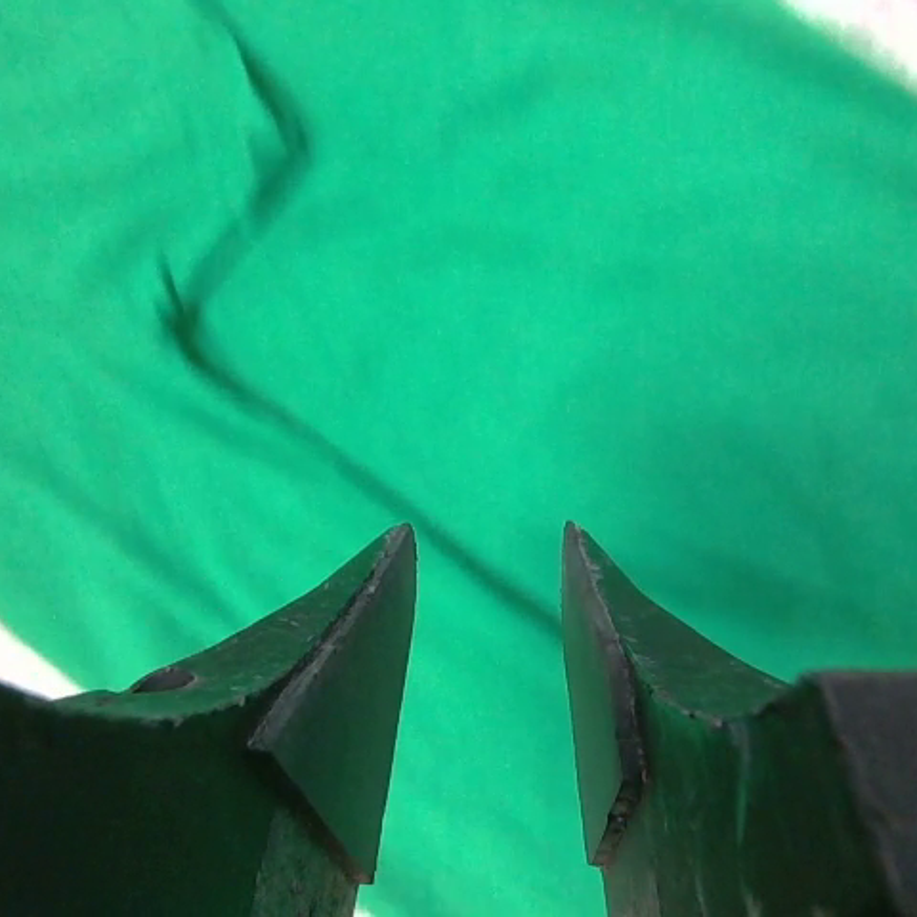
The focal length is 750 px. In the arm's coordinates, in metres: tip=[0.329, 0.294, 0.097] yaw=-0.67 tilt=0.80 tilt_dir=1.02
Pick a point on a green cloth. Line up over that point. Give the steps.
Green cloth: pixel (264, 281)
Going straight down, the gripper lands at: (530, 491)
Error right in the picture ~ -0.083 m
Error up in the picture ~ 0.064 m
Picture right, in the arm's axes = (cos(yaw), sin(yaw)) = (cos(-0.67), sin(-0.67)) = (0.784, -0.621)
Picture up, in the arm's axes = (-sin(yaw), cos(yaw)) = (0.621, 0.784)
Move = error right * picture right + error up * picture up = -0.083 * (0.784, -0.621) + 0.064 * (0.621, 0.784) = (-0.025, 0.102) m
Goal = tip + move = (0.329, 0.294) + (-0.025, 0.102) = (0.304, 0.396) m
Distance to move = sqrt((-0.025)**2 + 0.102**2) = 0.105 m
Lined up before the move (within 0.02 m)? 0.105 >= 0.02, so no
